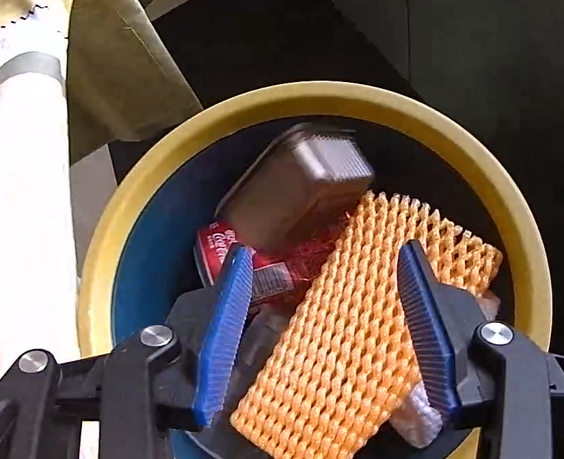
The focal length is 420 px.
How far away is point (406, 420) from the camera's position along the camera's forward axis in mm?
183

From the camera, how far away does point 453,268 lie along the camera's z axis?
0.175m

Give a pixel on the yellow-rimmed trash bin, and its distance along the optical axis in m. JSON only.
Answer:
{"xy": [118, 243], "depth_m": 0.224}

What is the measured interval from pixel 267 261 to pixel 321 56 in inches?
34.02

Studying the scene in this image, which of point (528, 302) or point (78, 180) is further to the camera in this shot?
point (78, 180)

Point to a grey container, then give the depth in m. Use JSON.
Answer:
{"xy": [296, 187], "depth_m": 0.200}

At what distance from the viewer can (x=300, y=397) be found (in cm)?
17.0

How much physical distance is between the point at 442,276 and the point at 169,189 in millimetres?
156

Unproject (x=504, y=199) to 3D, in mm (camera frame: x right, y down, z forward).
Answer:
(100, -11, 171)

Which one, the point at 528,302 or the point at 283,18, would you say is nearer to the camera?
the point at 528,302

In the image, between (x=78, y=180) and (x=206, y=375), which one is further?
(x=78, y=180)

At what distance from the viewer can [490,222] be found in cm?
18.3

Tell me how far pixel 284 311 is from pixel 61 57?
234 mm

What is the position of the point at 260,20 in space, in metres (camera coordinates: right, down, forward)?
(-0.071, -0.588, 1.095)

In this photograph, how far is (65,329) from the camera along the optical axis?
192 mm

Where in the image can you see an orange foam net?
[357,332]

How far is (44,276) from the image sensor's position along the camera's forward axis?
0.628 ft

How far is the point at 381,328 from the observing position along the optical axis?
6.85 inches

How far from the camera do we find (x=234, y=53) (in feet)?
3.535

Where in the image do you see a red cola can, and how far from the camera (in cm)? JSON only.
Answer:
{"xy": [269, 271], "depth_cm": 24.3}

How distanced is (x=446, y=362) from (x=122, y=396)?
0.200 feet
